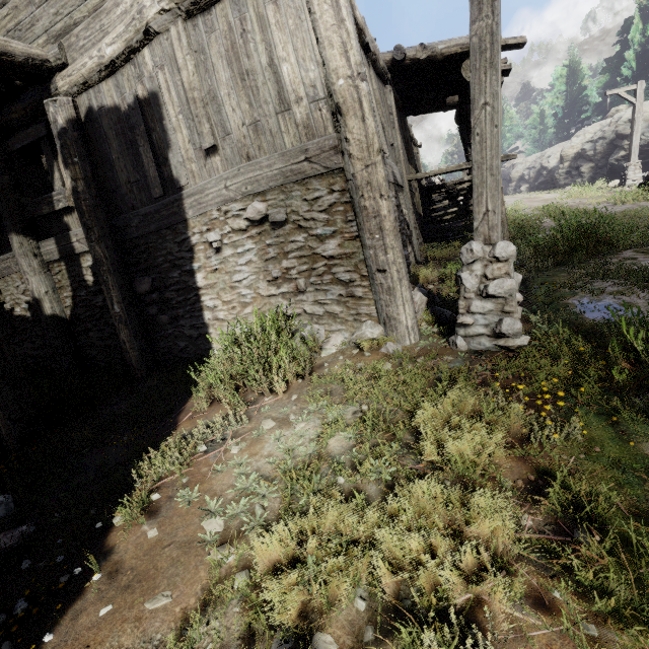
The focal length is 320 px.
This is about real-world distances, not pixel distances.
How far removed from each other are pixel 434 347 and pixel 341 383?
1.37m

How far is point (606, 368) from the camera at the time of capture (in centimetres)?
293

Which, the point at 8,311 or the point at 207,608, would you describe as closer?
the point at 207,608

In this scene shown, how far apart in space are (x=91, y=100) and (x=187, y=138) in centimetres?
209

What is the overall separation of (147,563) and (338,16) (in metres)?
5.60

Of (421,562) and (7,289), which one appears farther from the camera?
(7,289)

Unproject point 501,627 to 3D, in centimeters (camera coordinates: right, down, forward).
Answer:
(84, 143, 153)

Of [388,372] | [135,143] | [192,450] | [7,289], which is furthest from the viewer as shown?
[7,289]

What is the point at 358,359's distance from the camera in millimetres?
4309

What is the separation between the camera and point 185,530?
2.36 meters

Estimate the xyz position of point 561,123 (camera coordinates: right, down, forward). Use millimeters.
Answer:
(29438, -25026, 40344)

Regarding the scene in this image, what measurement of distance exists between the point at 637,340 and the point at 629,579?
1.97 metres

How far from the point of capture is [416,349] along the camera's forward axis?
4.27m

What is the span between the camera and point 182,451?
3.11 metres

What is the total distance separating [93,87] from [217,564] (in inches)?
278

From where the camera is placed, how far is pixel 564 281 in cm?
507

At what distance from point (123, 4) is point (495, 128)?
5572 millimetres

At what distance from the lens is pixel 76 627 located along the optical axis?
191cm

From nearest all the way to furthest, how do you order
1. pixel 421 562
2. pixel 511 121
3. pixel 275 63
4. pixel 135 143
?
pixel 421 562 → pixel 275 63 → pixel 135 143 → pixel 511 121

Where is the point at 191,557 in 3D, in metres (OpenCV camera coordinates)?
(-0.89, 1.55, 2.16)

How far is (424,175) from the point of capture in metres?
8.64

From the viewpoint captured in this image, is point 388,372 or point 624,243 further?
point 624,243

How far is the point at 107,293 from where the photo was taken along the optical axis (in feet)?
19.1
